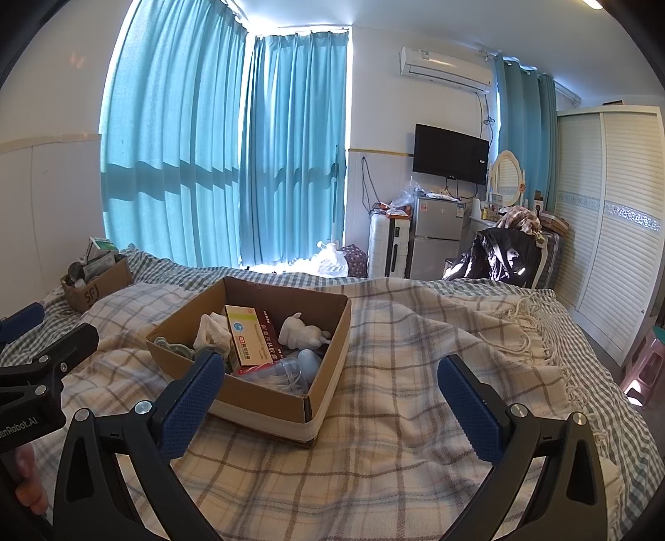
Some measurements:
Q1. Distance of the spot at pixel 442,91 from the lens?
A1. 1.691 meters

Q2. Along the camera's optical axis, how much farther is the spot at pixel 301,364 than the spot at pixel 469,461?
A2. 0.128 meters

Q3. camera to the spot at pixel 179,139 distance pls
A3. 1.094 meters

